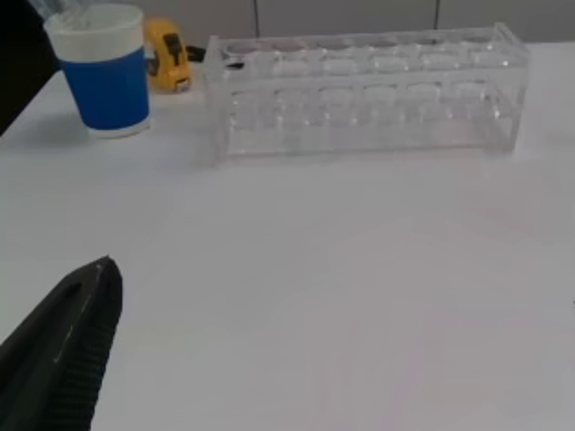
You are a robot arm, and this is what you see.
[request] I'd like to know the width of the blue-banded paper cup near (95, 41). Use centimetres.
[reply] about 6 cm
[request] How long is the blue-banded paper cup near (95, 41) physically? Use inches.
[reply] about 4 in
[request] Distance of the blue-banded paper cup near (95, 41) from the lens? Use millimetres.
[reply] about 461 mm
